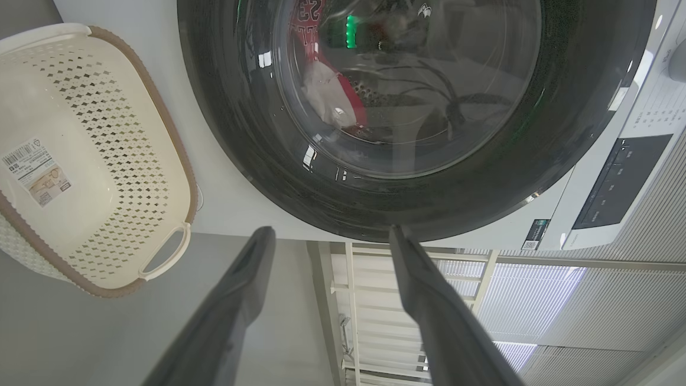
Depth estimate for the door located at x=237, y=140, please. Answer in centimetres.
34.7 centimetres
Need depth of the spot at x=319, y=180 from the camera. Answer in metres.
0.374 metres
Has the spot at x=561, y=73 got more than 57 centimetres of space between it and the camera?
Nope
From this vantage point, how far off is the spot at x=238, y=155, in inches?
14.1 inches
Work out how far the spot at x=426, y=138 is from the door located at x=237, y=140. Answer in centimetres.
24.8 centimetres
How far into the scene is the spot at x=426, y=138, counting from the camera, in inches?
15.5 inches
